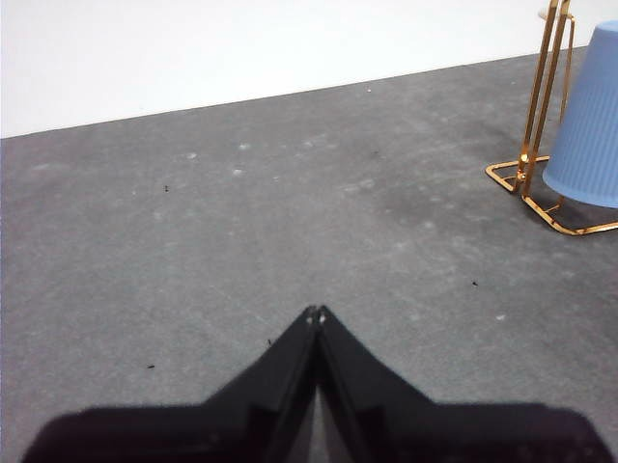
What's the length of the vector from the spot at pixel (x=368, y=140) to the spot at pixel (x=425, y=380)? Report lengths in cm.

They're about 34.3 centimeters apart.

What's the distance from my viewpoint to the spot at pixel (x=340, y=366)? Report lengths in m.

It's 0.092 meters away.

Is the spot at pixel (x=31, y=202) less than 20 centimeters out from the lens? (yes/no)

No

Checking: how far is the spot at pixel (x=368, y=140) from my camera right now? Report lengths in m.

Maybe 0.529 meters.

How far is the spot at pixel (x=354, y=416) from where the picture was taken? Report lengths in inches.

Around 2.9 inches.

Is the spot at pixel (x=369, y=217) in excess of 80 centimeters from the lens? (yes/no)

No

